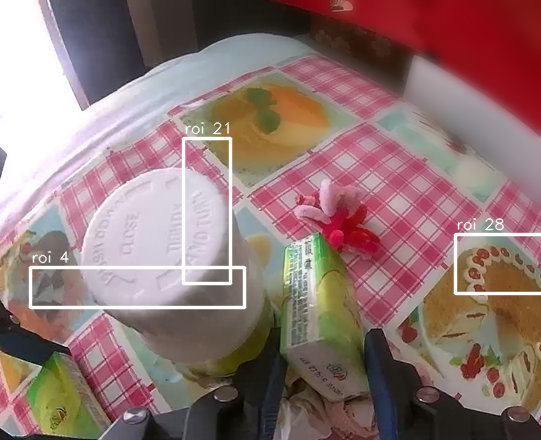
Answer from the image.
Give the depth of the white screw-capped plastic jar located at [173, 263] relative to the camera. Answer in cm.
8 cm
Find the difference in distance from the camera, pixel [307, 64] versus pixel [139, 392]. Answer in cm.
16 cm
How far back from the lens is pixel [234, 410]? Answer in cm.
7 cm
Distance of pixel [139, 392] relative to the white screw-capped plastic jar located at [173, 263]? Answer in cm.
12 cm
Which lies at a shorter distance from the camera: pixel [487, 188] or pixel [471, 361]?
Pixel [471, 361]
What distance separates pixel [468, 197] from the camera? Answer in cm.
20 cm
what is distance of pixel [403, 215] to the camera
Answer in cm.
19 cm
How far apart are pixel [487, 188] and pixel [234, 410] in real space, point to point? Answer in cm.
24 cm
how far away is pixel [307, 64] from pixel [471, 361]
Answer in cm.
32 cm
